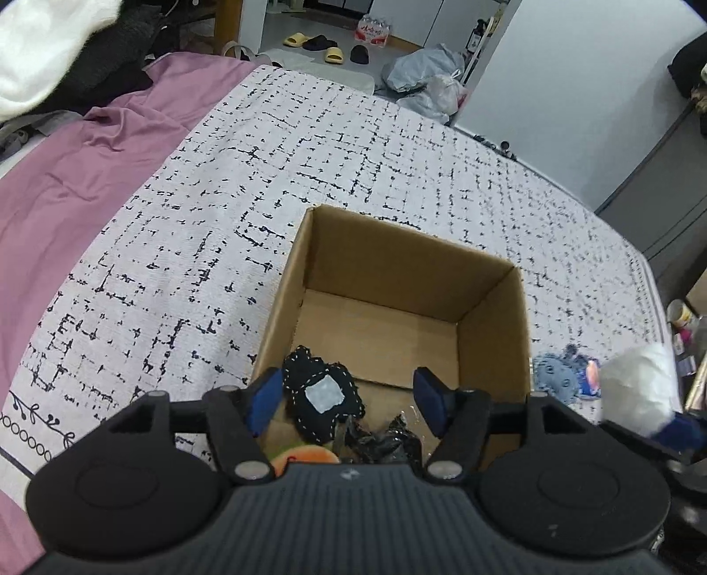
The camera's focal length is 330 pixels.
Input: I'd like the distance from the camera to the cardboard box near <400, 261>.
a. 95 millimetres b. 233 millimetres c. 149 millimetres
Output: b.
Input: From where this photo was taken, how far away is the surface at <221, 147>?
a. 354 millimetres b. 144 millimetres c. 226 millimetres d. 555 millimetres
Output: a.
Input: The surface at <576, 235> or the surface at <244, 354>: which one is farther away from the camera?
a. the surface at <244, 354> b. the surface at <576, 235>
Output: b.
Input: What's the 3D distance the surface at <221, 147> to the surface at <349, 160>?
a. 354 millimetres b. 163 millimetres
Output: b.
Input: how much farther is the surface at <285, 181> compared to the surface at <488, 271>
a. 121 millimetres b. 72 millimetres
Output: a.
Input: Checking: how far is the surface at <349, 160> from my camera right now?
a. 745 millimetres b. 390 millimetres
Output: b.
